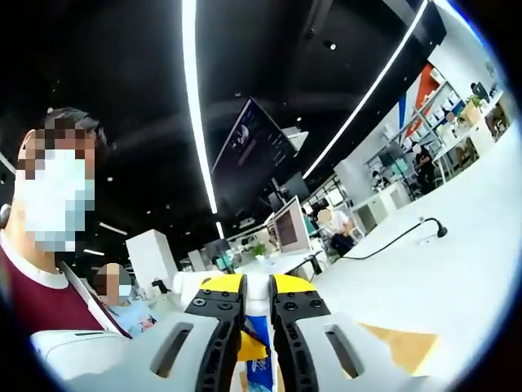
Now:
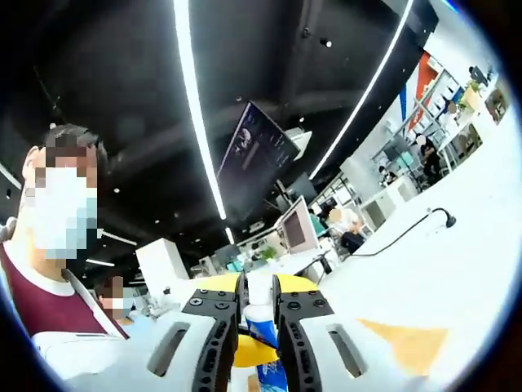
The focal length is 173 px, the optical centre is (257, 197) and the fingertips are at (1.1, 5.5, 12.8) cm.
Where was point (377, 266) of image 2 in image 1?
[366, 270]
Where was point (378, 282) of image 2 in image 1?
[365, 286]
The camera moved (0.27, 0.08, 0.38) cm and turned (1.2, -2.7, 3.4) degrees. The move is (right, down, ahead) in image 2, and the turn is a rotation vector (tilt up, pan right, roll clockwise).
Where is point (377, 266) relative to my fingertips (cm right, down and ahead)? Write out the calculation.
Same point in image 1: (366, 270)
Lens distortion: too large to triangulate
Depth ≈ 23.1 cm
Right of the camera ≈ 20.9 cm
Down from the camera ≈ 12.1 cm
Offset = (right, down, depth) - fingertips = (20.9, 12.1, 23.1) - (1.1, 5.5, 12.8) = (19.8, 6.6, 10.3) cm
Between the fingers? no
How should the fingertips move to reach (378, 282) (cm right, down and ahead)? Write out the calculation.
Same point in image 1: (365, 286)
Lens distortion: too large to triangulate
Depth ≈ 17.5 cm
Right of the camera ≈ 16.9 cm
Down from the camera ≈ 11.9 cm
Offset = (right, down, depth) - fingertips = (16.9, 11.9, 17.5) - (1.1, 5.5, 12.8) = (15.8, 6.4, 4.7) cm
Between the fingers? no
